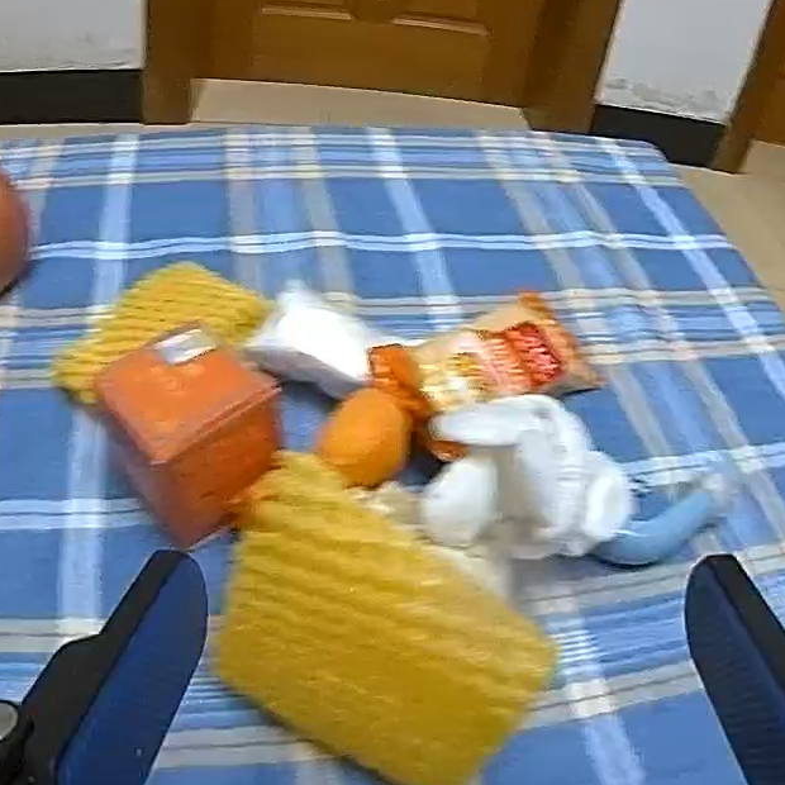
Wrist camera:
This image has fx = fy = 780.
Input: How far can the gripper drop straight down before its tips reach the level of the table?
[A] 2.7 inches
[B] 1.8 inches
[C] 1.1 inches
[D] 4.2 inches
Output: [D] 4.2 inches
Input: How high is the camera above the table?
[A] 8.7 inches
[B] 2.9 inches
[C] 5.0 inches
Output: [A] 8.7 inches
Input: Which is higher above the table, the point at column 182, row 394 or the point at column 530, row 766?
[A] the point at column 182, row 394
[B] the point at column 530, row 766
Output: [A] the point at column 182, row 394
